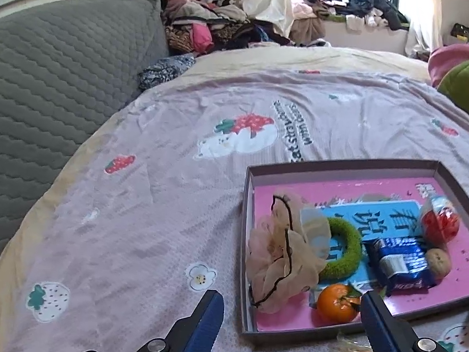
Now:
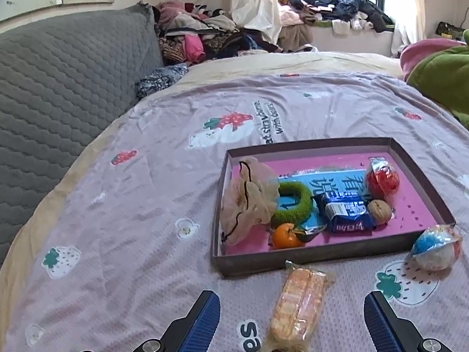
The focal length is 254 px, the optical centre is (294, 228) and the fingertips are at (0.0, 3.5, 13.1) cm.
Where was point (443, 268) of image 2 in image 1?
out of view
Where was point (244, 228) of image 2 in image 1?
[285, 296]
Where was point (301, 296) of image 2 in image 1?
out of view
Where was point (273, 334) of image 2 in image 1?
out of view
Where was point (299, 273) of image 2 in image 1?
out of view
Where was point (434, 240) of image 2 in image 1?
out of view
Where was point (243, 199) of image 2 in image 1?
[279, 251]
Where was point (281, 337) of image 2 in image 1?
out of view
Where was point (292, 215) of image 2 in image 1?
[340, 269]
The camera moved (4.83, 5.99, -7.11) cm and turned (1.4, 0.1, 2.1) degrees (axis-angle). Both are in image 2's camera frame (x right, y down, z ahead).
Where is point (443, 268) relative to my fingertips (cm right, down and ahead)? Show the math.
Match in image 1: out of view, so can't triangulate
Estimated depth: about 23.9 cm
Right of the camera: about 16.2 cm
Down from the camera: about 4.3 cm
Offset = (right, down, depth) - fingertips = (16.2, 4.3, 23.9) - (0.0, 3.5, 13.1) = (16.2, 0.8, 10.8) cm
Is that point where the fingertips would close? no
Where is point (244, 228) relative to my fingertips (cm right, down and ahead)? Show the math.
Match in image 1: (285, 296)
Lens distortion: small
Corrected for the turn = (285, 296) rotated by (-1.4, -0.1, -2.1) degrees = (287, 303)
Shift in y = 303 - 228 = 75 px
Pixels from centre = 303 - 228 = 75 px
Depth = (focal length * move down - pixels from centre * move ahead) / shift = (254 * 5.99 - 75 * (-7.11)) / 75 = (1521.46 - (-533.25)) / 75 = 2054.71 / 75 = 27.4 cm
Right of the camera = (x - centre x) * depth / focal length = (244 - 294) * 27.4 / 254 = -5.4 cm
Down from the camera = (y - centre y) * depth / focal length = (228 - 228) * 27.4 / 254 = 0.0 cm
Offset = (right, down, depth) - fingertips = (-5.4, 0.0, 27.4) - (0.0, 3.5, 13.1) = (-5.4, -3.5, 14.3) cm
Is that point where the fingertips would close? no
